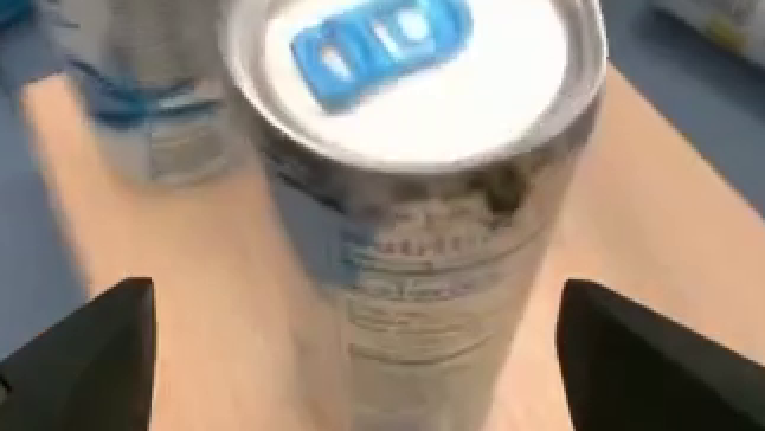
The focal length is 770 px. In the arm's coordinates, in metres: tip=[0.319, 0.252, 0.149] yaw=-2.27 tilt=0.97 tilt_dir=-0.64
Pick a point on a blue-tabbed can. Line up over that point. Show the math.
Blue-tabbed can: pixel (415, 169)
Where the gripper would land: (367, 310)
Gap right in the image: about 0.006 m
Gap up in the image: about 0.005 m
Image right, in the arm's axes = (cos(yaw), sin(yaw)) = (cos(-2.27), sin(-2.27)) = (-0.644, -0.765)
Image up, in the arm's axes = (-sin(yaw), cos(yaw)) = (0.765, -0.644)
Move = gap right * image right + gap up * image up = 0.006 * (-0.644, -0.765) + 0.005 * (0.765, -0.644) = (0.000, -0.008) m
Goal = tip + move = (0.319, 0.252) + (0.000, -0.008) = (0.319, 0.244) m
Length of the move = sqrt(0.000^2 + (-0.008)^2) = 0.008 m
Lined up before moving (within 0.02 m)? 0.008 < 0.02, so yes
